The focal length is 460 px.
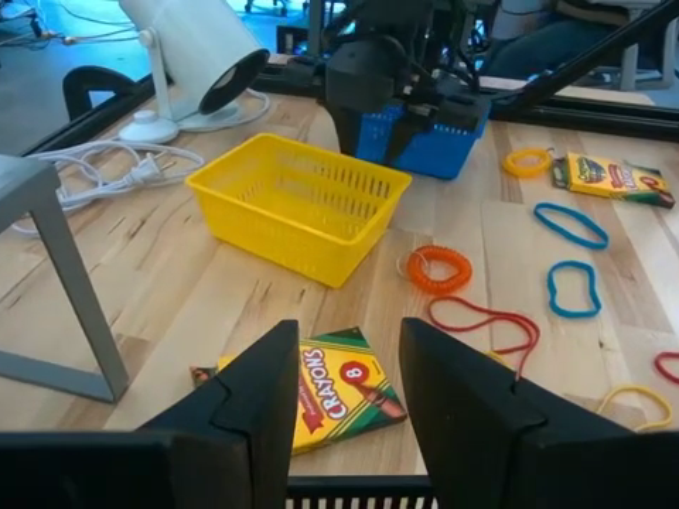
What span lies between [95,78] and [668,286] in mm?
670

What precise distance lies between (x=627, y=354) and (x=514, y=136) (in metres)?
0.350

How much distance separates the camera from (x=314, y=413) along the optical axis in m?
0.256

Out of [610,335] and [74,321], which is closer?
[74,321]

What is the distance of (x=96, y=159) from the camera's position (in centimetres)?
48.3

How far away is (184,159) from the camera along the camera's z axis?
19.54 inches

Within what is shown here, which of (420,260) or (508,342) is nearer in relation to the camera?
(508,342)

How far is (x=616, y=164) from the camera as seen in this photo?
20.58 inches

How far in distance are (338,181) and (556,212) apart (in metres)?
0.221

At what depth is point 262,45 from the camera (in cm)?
52.3

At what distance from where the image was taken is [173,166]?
483 mm

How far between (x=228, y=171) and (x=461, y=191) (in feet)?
0.786

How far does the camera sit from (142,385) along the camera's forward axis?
0.896 ft

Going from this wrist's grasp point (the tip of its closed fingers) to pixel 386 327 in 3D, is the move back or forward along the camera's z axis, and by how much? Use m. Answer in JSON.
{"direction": "forward", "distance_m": 0.217}

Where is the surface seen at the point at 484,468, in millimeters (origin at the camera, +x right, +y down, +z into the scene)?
(21, 31, 68)

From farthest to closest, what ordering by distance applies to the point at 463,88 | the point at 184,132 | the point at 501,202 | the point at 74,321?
the point at 184,132 → the point at 501,202 → the point at 463,88 → the point at 74,321

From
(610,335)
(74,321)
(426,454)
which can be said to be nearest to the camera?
(426,454)

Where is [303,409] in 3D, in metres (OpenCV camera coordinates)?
(-0.021, 0.088, 0.258)

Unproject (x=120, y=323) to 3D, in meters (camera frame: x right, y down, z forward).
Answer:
(-0.153, 0.048, 0.310)

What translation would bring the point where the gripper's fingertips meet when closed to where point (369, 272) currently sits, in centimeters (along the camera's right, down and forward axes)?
(2.0, -0.6, 26.2)

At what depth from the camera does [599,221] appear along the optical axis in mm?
456

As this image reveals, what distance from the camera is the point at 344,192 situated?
41.2 cm

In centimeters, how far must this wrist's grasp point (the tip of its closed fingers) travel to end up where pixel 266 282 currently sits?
25.2

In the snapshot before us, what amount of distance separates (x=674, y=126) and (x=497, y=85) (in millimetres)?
237

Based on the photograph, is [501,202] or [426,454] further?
[501,202]

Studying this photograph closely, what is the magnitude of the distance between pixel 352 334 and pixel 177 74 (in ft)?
1.250

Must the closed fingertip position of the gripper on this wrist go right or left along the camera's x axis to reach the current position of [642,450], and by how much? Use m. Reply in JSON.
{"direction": "right", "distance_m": 0.023}
